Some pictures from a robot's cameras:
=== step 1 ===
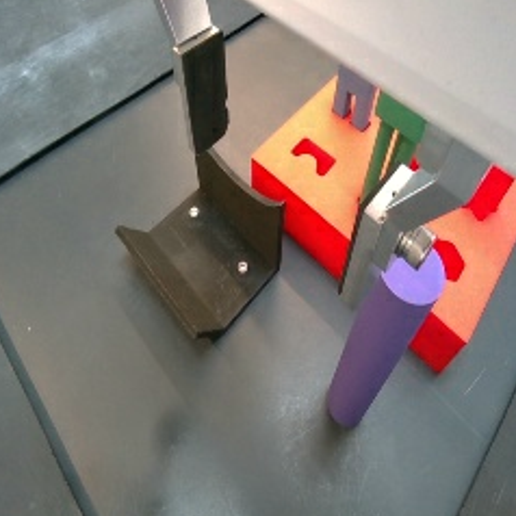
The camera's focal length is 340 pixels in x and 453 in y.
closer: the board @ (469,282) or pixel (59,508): pixel (59,508)
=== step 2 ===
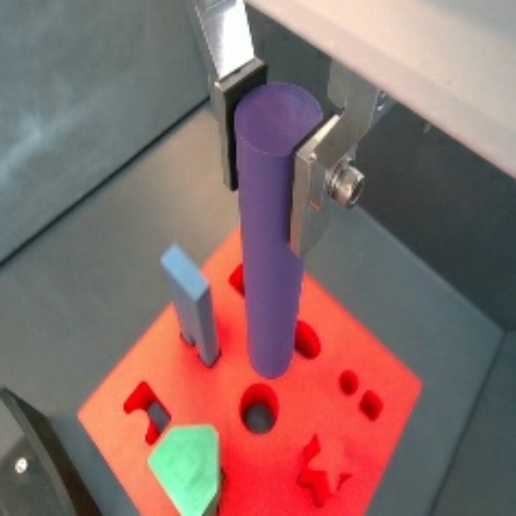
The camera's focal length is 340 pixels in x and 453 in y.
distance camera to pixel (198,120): 0.548 m
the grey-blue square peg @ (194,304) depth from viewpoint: 0.249 m
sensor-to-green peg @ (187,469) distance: 0.194 m
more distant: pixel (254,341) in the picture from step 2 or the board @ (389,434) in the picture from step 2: the board @ (389,434) in the picture from step 2
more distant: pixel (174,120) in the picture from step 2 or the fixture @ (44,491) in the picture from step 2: pixel (174,120) in the picture from step 2
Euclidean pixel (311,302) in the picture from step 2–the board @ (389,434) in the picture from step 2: 0.120 m
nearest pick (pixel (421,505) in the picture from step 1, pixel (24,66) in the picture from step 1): pixel (421,505) in the picture from step 1
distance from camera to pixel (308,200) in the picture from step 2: 0.123 m
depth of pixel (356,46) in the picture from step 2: 0.074 m
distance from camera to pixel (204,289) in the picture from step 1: 0.327 m
